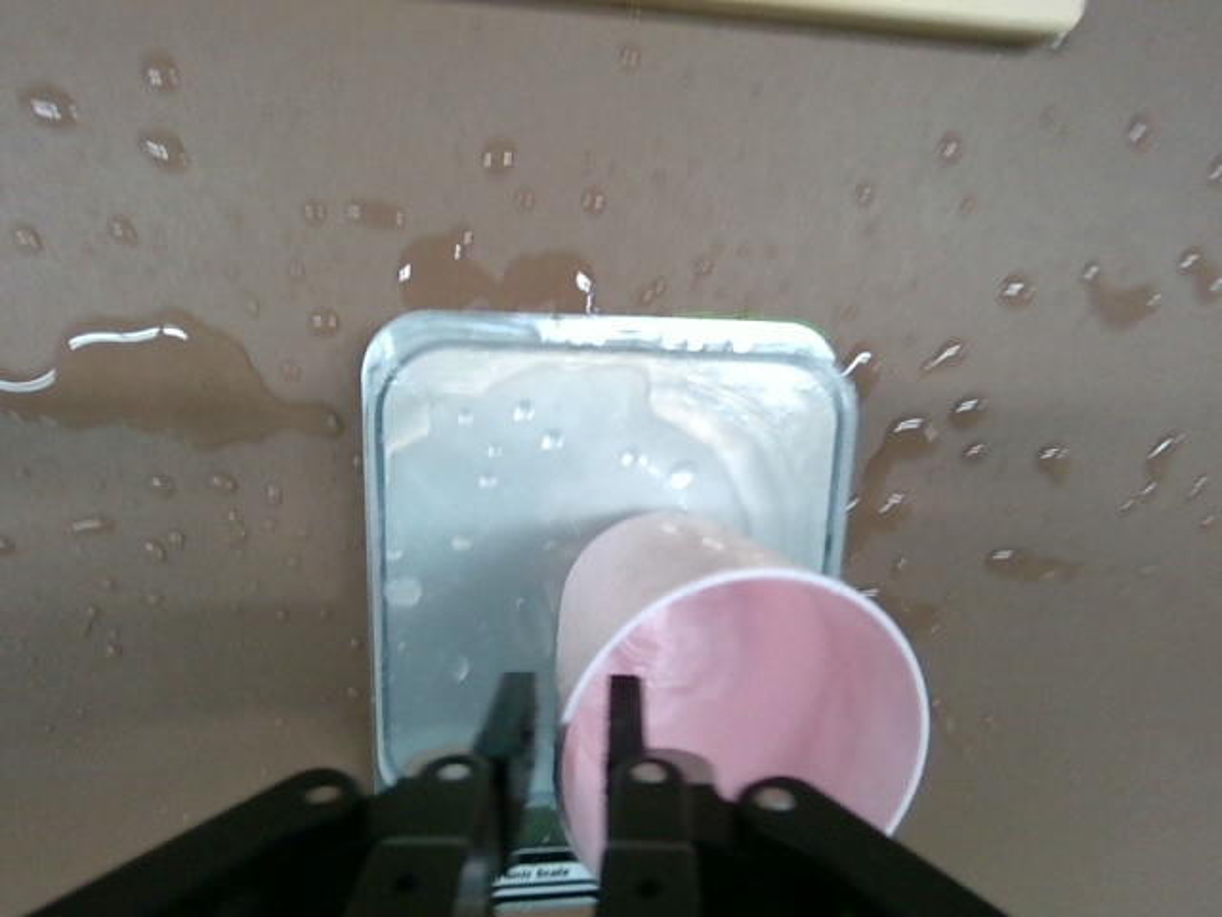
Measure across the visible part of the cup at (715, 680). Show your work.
Physical size: about 8.0 cm
Endpoints: (560, 703), (912, 652)
Size in the image = sqrt((912 - 560)^2 + (703 - 652)^2) = 356 px
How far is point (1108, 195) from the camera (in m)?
0.26
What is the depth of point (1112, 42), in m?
0.25
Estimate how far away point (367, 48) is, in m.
0.22
